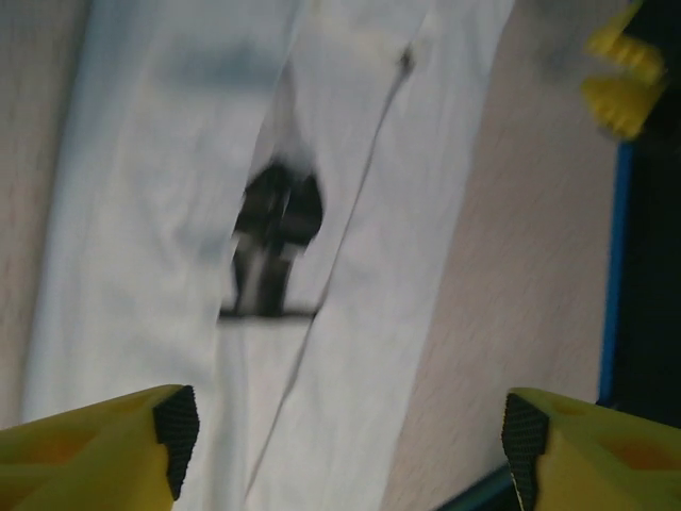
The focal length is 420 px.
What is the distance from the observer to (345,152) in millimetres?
271

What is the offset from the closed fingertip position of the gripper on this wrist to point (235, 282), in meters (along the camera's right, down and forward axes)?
(-0.061, -0.018, 0.143)

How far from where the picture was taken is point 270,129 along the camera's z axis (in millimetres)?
239

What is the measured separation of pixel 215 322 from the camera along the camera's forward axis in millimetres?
232

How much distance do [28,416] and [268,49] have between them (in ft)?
0.72

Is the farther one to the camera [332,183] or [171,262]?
[332,183]

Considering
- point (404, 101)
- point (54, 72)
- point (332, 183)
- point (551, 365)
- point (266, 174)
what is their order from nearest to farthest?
point (54, 72) → point (266, 174) → point (332, 183) → point (404, 101) → point (551, 365)

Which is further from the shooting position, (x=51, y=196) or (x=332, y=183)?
(x=332, y=183)

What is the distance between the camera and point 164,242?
0.693 feet

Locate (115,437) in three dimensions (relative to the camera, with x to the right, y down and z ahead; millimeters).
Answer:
(-37, 30, 67)

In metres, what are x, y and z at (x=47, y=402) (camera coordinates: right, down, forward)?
(-0.135, 0.068, 0.188)

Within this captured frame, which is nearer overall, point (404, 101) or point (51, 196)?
point (51, 196)

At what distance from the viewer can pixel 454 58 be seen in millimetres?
322

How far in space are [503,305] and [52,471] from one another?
0.40 m

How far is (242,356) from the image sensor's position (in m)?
0.24

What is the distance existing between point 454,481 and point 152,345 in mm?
315

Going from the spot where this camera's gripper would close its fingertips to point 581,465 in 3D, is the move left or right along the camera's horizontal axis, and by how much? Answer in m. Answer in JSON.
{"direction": "right", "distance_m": 0.036}

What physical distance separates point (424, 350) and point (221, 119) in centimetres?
23.2

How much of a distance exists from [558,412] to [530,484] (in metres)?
0.02

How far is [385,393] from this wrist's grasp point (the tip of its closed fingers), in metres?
0.24

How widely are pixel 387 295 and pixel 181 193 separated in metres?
0.16

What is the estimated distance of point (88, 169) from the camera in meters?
0.19

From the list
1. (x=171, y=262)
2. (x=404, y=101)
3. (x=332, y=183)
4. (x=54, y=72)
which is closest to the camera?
(x=54, y=72)

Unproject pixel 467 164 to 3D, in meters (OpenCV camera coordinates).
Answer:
(0.106, -0.076, 0.345)

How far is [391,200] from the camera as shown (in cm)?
29.9

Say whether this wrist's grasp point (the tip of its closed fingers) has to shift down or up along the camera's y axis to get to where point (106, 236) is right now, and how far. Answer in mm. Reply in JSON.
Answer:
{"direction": "up", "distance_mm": 43}

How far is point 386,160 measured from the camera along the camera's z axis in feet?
0.96
